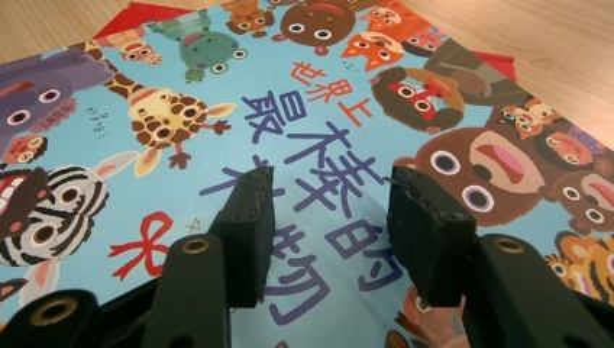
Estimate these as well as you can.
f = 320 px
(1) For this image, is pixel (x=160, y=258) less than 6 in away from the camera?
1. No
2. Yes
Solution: 2. Yes
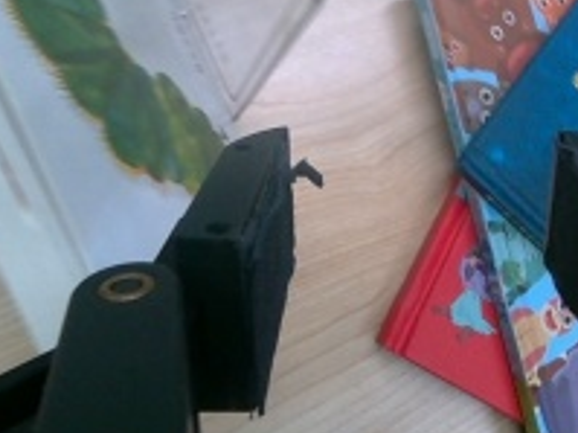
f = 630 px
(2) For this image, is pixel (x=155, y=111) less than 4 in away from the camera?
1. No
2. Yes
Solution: 1. No
